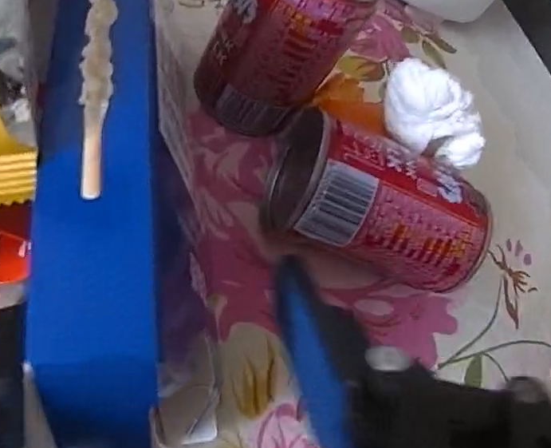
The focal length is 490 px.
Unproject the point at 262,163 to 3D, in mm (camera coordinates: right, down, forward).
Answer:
(-5, -26, 210)

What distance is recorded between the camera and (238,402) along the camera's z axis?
0.543 ft

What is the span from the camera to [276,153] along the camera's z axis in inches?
8.47

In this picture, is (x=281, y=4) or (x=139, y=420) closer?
(x=139, y=420)

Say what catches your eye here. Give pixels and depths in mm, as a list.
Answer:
- torn blue carton [105,153]: 89 mm
- white tissue wad [432,113]: 184 mm
- upright red can [285,25]: 159 mm

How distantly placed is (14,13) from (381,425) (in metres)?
0.101

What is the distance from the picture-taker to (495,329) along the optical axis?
9.27 inches

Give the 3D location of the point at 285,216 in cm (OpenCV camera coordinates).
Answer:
(0.4, -0.3, 16.9)

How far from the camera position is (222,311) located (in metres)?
0.176

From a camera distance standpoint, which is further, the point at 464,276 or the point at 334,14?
the point at 464,276

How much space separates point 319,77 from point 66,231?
132mm

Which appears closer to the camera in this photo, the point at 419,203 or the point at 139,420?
the point at 139,420

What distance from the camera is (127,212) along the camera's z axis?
8.5 cm

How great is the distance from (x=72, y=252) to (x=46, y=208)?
0.034 feet

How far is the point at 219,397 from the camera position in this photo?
0.534ft

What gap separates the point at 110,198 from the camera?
0.281 ft

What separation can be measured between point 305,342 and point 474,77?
302mm

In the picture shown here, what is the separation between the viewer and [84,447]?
75mm
